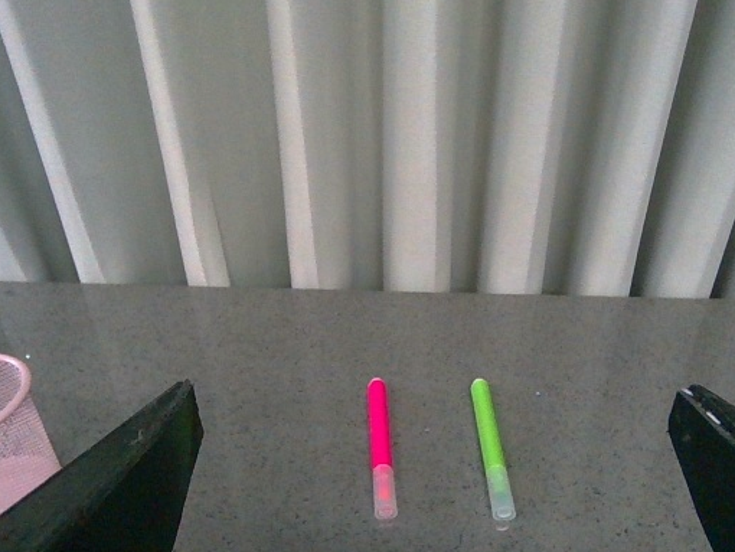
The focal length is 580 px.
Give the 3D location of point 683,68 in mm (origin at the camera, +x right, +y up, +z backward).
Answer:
(303, 199, -539)

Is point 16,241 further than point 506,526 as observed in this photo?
Yes

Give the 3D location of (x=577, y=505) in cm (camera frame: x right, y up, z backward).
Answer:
(14.6, -16.0, -39.6)

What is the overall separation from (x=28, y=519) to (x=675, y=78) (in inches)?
22.62

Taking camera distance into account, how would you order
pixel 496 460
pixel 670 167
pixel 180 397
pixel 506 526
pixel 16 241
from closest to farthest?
1. pixel 180 397
2. pixel 506 526
3. pixel 496 460
4. pixel 670 167
5. pixel 16 241

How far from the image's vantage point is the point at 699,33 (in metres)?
0.52

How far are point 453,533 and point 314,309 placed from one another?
30.7cm

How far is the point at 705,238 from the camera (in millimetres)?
595

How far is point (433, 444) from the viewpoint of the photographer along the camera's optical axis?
450 mm

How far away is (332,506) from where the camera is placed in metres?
0.40

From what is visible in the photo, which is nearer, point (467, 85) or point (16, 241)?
point (467, 85)

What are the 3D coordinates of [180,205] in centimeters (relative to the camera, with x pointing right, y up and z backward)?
(-20.1, 7.6, -62.0)

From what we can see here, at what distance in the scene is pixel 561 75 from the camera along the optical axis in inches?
20.30

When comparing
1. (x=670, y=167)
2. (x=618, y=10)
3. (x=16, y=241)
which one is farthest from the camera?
(x=16, y=241)

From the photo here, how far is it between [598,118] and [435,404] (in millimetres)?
329

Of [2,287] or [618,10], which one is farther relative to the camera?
[2,287]

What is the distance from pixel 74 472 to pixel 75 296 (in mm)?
656

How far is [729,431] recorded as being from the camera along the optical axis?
8.3 cm

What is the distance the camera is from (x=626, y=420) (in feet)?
1.54

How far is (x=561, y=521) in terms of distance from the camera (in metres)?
0.39

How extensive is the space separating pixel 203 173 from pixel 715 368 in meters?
0.54

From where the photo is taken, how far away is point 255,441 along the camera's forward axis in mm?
457

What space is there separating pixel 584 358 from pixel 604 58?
0.29 meters
